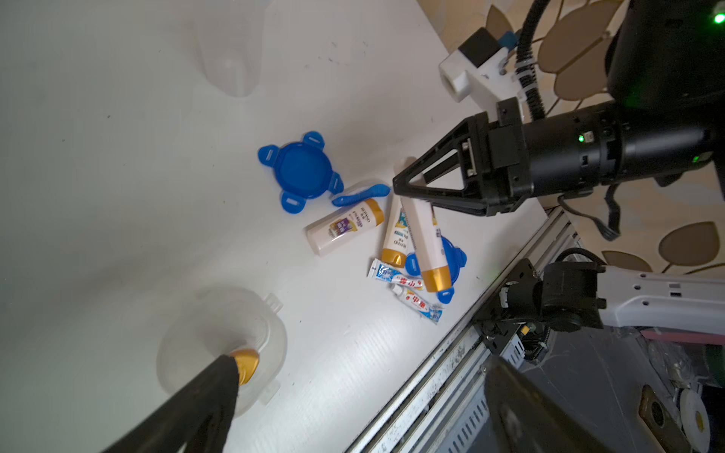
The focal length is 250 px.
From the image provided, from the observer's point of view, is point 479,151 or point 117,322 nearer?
point 479,151

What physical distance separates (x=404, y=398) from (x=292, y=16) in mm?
610

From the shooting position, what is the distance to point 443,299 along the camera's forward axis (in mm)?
416

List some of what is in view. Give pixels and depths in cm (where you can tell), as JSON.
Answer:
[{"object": "gold-capped bottle", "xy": [247, 362]}, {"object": "white bottle", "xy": [422, 235], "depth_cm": 25.1}]

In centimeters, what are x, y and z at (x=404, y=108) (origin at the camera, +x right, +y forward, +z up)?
(8.6, 49.7, 21.6)

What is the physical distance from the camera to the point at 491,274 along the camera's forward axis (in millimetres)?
473

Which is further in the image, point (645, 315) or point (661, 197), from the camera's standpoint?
point (661, 197)

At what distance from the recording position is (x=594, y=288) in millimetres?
339

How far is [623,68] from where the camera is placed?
0.541ft

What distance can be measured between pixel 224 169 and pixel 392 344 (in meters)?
0.325

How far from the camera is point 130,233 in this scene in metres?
0.282

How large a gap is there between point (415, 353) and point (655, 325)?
0.291 metres

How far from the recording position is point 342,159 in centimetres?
41.2

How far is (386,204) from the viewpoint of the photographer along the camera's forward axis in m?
0.422

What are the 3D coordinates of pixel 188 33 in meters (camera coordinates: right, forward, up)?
(-0.252, 0.369, 0.264)

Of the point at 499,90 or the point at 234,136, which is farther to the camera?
the point at 234,136

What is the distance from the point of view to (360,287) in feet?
1.207

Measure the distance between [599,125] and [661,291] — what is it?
0.261 m
